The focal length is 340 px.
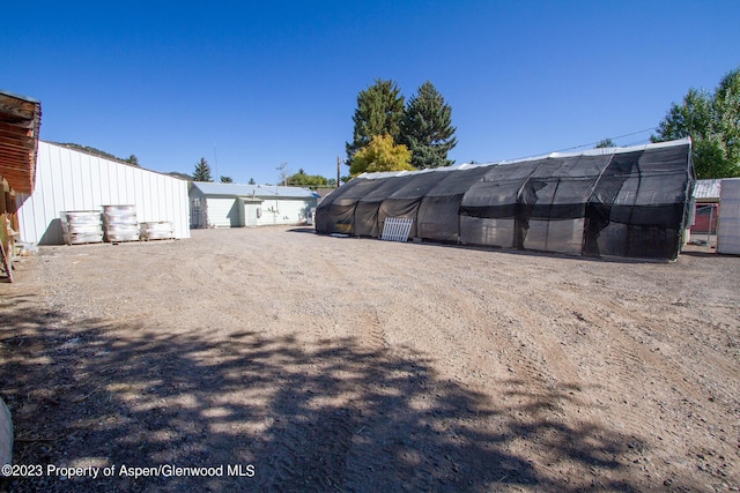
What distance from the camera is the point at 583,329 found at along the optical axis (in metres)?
4.14

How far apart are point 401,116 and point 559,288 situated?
3270cm

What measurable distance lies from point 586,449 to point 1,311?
6.74m

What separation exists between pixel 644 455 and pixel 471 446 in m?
1.03

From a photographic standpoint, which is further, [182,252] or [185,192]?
[185,192]

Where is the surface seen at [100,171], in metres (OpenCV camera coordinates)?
(-10.54, -2.93, 13.22)

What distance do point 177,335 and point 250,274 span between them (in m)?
3.66

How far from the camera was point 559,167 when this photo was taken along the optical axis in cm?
1266

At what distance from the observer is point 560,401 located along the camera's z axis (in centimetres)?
259

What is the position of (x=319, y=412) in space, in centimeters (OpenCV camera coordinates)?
(-36, 119, 242)

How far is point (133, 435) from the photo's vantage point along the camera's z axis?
213 centimetres

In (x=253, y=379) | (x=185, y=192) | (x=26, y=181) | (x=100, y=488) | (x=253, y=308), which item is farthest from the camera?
(x=185, y=192)

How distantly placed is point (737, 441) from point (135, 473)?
144 inches

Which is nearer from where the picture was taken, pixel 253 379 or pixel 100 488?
pixel 100 488

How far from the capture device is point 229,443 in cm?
209

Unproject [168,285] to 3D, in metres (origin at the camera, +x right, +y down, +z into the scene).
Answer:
(-3.69, 0.72, 6.20)

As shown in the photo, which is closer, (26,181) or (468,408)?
(468,408)

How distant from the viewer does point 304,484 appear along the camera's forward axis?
1.81 m

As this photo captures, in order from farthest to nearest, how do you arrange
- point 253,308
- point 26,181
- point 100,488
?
point 26,181 → point 253,308 → point 100,488

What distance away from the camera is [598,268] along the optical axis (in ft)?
27.4

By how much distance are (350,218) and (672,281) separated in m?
13.4

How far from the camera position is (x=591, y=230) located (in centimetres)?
1033

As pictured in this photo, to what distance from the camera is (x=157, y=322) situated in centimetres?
417
